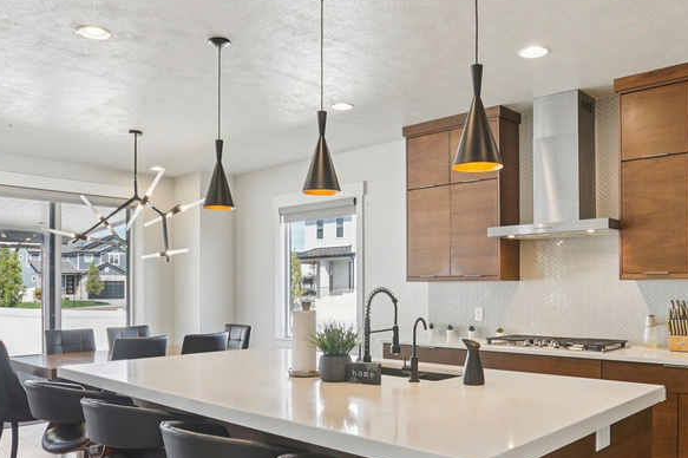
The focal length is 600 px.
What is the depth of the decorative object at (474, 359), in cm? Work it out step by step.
Endpoints: (472, 339), (472, 386)
Physical size ~ 20.6 cm
Size in the image = 386 - 339 = 47 px
Distance = focal length * physical size / size in the image = 600 * 20.6 / 47 = 263.0 cm
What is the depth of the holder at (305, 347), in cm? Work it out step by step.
Endpoints: (305, 309), (303, 377)
Physical size ~ 33.0 cm
Size in the image = sqrt((305 - 303)**2 + (377 - 309)**2) = 68 px
Distance = focal length * physical size / size in the image = 600 * 33.0 / 68 = 291.2 cm
